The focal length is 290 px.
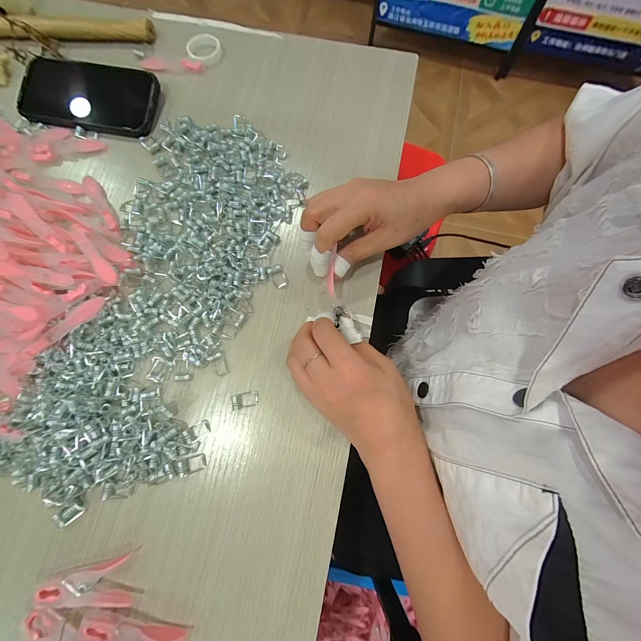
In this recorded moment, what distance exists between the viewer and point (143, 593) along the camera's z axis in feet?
0.794

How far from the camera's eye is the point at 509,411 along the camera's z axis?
18.1 cm

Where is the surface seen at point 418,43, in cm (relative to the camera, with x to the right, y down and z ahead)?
(44.7, -126.2, 128.1)

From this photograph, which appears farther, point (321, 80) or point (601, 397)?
point (321, 80)

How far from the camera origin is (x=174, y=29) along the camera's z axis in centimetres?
35.0

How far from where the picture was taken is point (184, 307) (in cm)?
27.7

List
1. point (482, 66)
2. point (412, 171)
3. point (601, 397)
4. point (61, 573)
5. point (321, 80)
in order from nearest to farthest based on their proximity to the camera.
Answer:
1. point (601, 397)
2. point (61, 573)
3. point (321, 80)
4. point (412, 171)
5. point (482, 66)

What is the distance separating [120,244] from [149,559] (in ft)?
0.956

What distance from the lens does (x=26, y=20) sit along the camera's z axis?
0.332 meters

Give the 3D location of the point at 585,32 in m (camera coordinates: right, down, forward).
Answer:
(1.120, -1.219, 1.185)

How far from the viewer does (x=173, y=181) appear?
0.304 m

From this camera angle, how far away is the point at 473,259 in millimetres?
412

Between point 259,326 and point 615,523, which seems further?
point 259,326

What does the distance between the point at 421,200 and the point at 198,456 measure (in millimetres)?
294

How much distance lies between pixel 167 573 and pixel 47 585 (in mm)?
94

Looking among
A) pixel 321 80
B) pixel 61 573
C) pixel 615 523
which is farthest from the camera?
pixel 321 80

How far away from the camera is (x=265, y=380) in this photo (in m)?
0.270

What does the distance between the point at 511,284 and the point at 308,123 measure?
28.3 cm

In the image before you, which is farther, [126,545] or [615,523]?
[126,545]

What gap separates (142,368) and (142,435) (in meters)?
0.060

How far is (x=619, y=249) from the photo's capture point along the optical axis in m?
0.162

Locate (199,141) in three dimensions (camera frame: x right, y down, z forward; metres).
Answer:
(-0.133, -0.197, 0.313)

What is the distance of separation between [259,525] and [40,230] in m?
0.350
